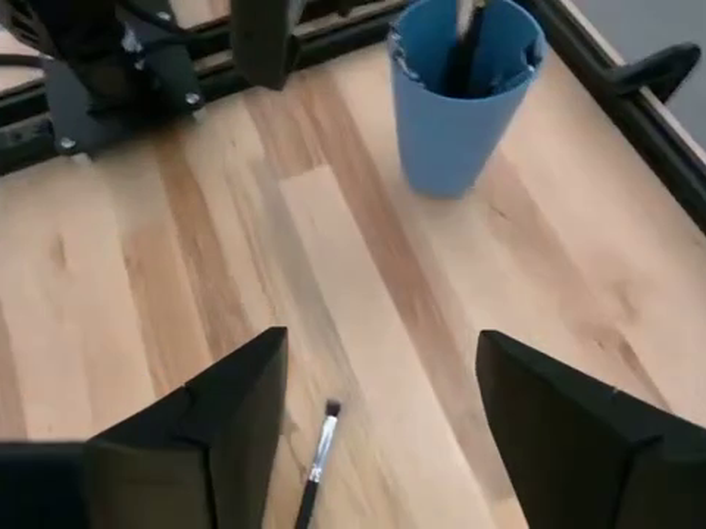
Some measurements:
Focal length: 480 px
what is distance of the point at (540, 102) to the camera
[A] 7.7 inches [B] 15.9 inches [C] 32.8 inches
[B]
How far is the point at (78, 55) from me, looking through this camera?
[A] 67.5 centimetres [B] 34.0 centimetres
[B]
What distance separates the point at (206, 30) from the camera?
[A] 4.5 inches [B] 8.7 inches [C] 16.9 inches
[C]
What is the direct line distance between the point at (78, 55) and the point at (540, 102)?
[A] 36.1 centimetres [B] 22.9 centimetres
[A]
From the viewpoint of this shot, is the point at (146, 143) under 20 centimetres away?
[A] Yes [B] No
[B]
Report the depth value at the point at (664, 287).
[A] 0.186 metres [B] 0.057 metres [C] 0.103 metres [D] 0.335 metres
[D]
